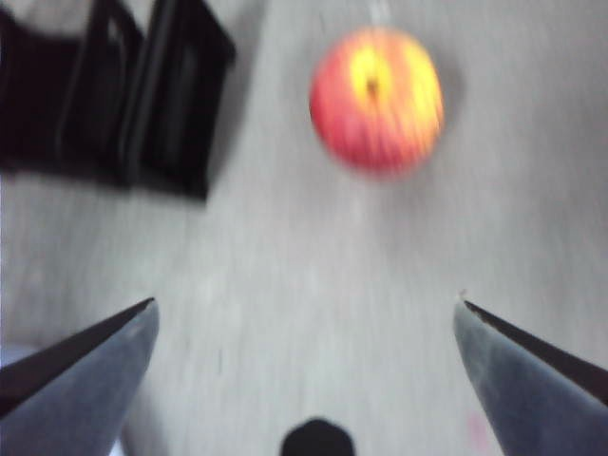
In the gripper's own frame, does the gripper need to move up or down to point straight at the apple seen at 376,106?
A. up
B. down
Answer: A. up
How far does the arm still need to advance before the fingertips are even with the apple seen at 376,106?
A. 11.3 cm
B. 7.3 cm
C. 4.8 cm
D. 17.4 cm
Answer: A. 11.3 cm
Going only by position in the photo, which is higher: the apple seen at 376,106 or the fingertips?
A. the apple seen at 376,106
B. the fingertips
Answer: A. the apple seen at 376,106
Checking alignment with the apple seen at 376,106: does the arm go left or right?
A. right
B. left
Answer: A. right
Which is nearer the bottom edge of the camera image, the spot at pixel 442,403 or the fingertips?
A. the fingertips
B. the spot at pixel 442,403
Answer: B. the spot at pixel 442,403
